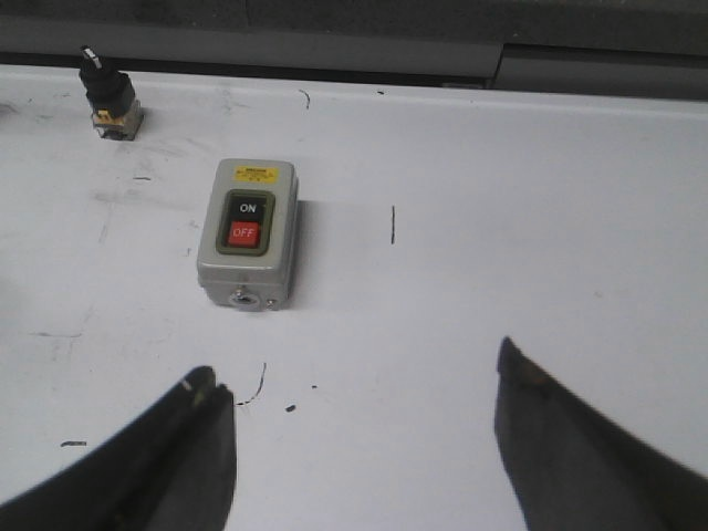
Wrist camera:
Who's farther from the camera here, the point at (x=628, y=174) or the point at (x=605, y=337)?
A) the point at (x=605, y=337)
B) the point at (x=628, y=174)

B)

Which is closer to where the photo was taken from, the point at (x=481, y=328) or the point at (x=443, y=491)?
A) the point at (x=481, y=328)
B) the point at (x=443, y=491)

B)

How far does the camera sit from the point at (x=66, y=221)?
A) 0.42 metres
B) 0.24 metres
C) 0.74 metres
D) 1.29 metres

A)

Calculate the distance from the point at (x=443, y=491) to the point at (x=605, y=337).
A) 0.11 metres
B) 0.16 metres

B)

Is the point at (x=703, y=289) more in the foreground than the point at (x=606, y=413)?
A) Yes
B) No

B)

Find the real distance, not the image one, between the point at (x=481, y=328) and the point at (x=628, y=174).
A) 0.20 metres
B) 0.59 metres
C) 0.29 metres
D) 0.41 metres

A)

